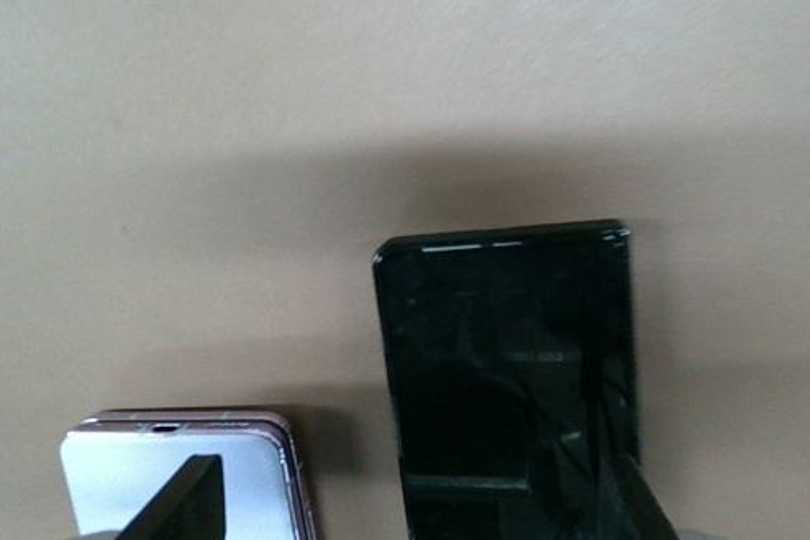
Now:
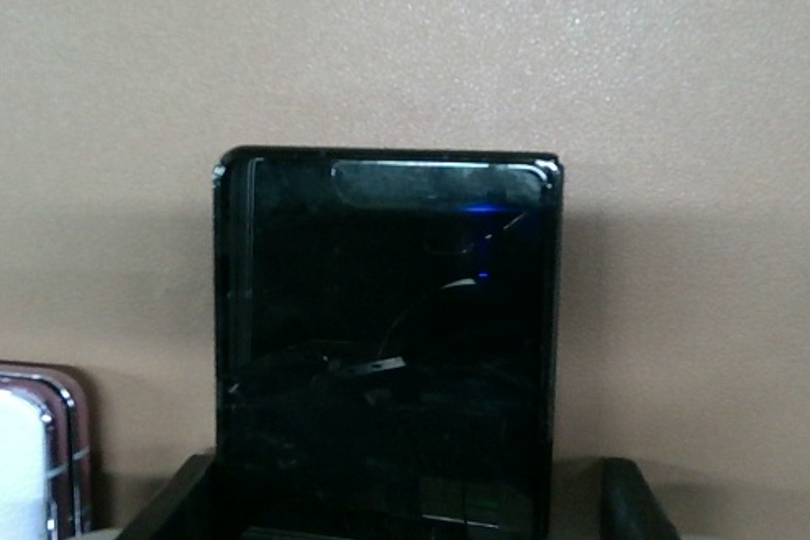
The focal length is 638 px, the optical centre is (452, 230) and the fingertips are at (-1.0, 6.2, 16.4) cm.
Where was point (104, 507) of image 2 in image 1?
[316, 494]
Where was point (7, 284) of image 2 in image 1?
[228, 353]
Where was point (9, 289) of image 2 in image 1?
[230, 357]
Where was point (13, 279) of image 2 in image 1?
[232, 349]
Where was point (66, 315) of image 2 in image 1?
[273, 371]
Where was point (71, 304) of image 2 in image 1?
[275, 362]
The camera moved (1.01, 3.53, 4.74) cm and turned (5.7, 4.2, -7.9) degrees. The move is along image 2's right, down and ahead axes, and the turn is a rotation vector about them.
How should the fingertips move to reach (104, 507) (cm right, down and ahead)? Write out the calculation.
Match in image 1: (316, 494)
Lens distortion: small
Corrected for the turn = (316, 494) rotated by (-5.7, -4.2, 7.9) degrees = (216, 552)
Disparity in x = 216 - 104 = 112 px
Pixels from centre = 216 - 452 = -236 px
Depth = (focal length * move right - pixels from centre * move ahead) / disparity = (638 * 1.01 - (-236) * 4.74) / 112 = (644.38 - (-1118.64)) / 112 = 1763.02 / 112 = 15.7 cm
Right of the camera ≈ -8.7 cm
Down from the camera ≈ 6.9 cm
From the fingertips = (right, down, depth) - fingertips = (-8.7, 6.9, 15.7) - (-1.0, 6.2, 16.4) = (-7.7, 0.7, -0.7) cm
Would the fingertips close on that exact spot? no
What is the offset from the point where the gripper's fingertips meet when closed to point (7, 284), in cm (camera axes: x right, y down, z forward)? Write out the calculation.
Match in image 1: (228, 353)
Lens distortion: small
Corrected for the turn = (228, 353) rotated by (-5.7, -4.2, 7.9) degrees = (148, 388)
Disparity in x = 148 - 7 = 141 px
Pixels from centre = 148 - 452 = -304 px
Depth = (focal length * move right - pixels from centre * move ahead) / disparity = (638 * 1.01 - (-304) * 4.74) / 141 = (644.38 - (-1440.96)) / 141 = 2085.34 / 141 = 14.8 cm
Right of the camera ≈ -10.5 cm
Down from the camera ≈ 1.3 cm
From the fingertips = (right, down, depth) - fingertips = (-10.5, 1.3, 14.8) - (-1.0, 6.2, 16.4) = (-9.5, -4.9, -1.6) cm
Would the fingertips close on that exact spot? no
